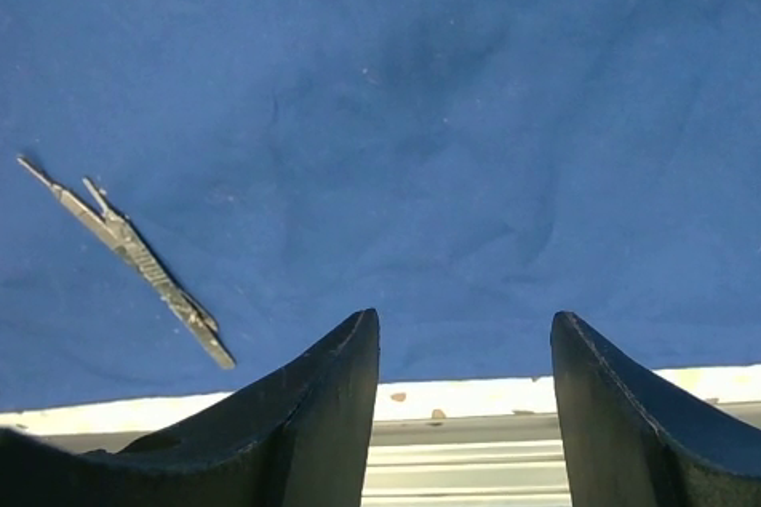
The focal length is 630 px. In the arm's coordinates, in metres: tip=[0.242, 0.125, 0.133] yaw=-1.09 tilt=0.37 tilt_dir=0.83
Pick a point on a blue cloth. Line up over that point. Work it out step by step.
Blue cloth: at (466, 96)
Going straight down, the gripper lands at: (505, 148)
Error right in the picture ≈ -0.015 m
Error up in the picture ≈ 0.021 m
Picture right, in the arm's axes = (cos(yaw), sin(yaw)) = (cos(-1.09), sin(-1.09)) = (0.462, -0.887)
Picture up, in the arm's axes = (-sin(yaw), cos(yaw)) = (0.887, 0.462)
Move = error right × picture right + error up × picture up = -0.015 × (0.462, -0.887) + 0.021 × (0.887, 0.462) = (0.012, 0.023) m
New position = tip + move = (0.242, 0.125) + (0.012, 0.023) = (0.254, 0.148) m
Length of the move = √(0.012² + 0.023²) = 0.026 m
Already lined up (within 0.02 m)? 0.026 ≥ 0.02, so no
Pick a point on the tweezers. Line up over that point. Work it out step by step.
Tweezers: at (107, 224)
Going straight down, the gripper lands at: (505, 148)
Error right in the picture ≈ -0.182 m
Error up in the picture ≈ -0.045 m
Picture right, in the arm's axes = (cos(yaw), sin(yaw)) = (cos(-1.09), sin(-1.09)) = (0.462, -0.887)
Picture up, in the arm's axes = (-sin(yaw), cos(yaw)) = (0.887, 0.462)
Move = error right × picture right + error up × picture up = -0.182 × (0.462, -0.887) + (-0.045) × (0.887, 0.462) = (-0.124, 0.141) m
New position = tip + move = (0.242, 0.125) + (-0.124, 0.141) = (0.118, 0.266) m
Length of the move = √((-0.124)² + 0.141²) = 0.188 m
Already lined up (within 0.02 m)? 0.188 ≥ 0.02, so no
